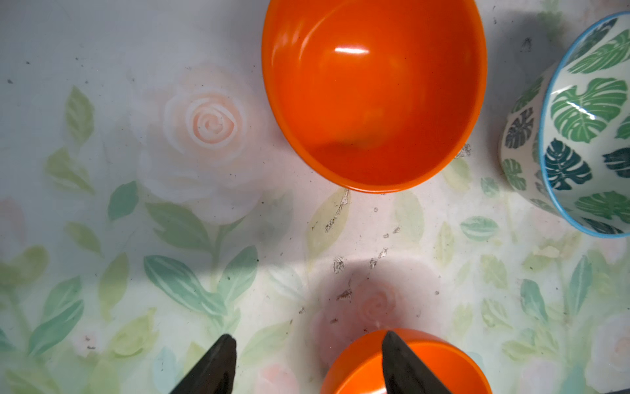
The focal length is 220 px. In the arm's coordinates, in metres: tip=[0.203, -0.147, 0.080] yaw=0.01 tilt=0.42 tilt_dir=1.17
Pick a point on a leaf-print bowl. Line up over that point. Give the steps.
Leaf-print bowl: pixel (565, 142)
Going straight down, the gripper lands at: (293, 270)
Gap right in the image: about 0.220 m
Gap up in the image: about 0.090 m
Image right, in the arm's axes = (cos(yaw), sin(yaw)) = (cos(0.01), sin(0.01)) = (1.000, 0.010)
Image up, in the arm's axes = (-sin(yaw), cos(yaw)) = (-0.010, 1.000)
Move = gap right * image right + gap up * image up = 0.220 * (1.000, 0.010) + 0.090 * (-0.010, 1.000) = (0.219, 0.092) m
Goal = tip + move = (0.203, -0.147) + (0.219, 0.092) = (0.422, -0.055) m
Length of the move = sqrt(0.219^2 + 0.092^2) = 0.238 m
Lined up to begin with (within 0.02 m)? 0.238 >= 0.02, so no
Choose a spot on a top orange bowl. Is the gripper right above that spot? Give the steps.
Top orange bowl: pixel (375, 69)
Going straight down, the gripper lands at: (293, 270)
Gap right in the image: about 0.056 m
Gap up in the image: about 0.132 m
Image right, in the arm's axes = (cos(yaw), sin(yaw)) = (cos(0.01), sin(0.01)) = (1.000, 0.010)
Image up, in the arm's axes = (-sin(yaw), cos(yaw)) = (-0.010, 1.000)
Move = gap right * image right + gap up * image up = 0.056 * (1.000, 0.010) + 0.132 * (-0.010, 1.000) = (0.055, 0.133) m
Goal = tip + move = (0.203, -0.147) + (0.055, 0.133) = (0.258, -0.014) m
Length of the move = sqrt(0.055^2 + 0.133^2) = 0.144 m
Lined up (within 0.02 m)? 0.144 >= 0.02, so no
